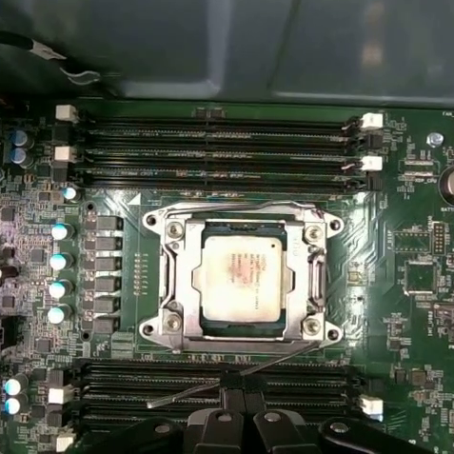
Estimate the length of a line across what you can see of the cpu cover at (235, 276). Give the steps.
Real span ≈ 8.3 cm
Edge pixels: (160, 276), (326, 277)
Span in the image = sqrt((326 - 160)^2 + (277 - 276)^2) = 166 px
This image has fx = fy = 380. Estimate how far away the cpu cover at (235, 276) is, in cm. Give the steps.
Depth = focal length * real span / span in the image = 380 * 8.3 / 166 = 19.0 cm
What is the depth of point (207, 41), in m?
0.146
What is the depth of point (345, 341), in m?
0.192
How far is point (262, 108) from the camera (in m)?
0.194
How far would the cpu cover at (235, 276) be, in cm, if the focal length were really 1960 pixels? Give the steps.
Depth = focal length * real span / span in the image = 1960 * 8.3 / 166 = 98.0 cm
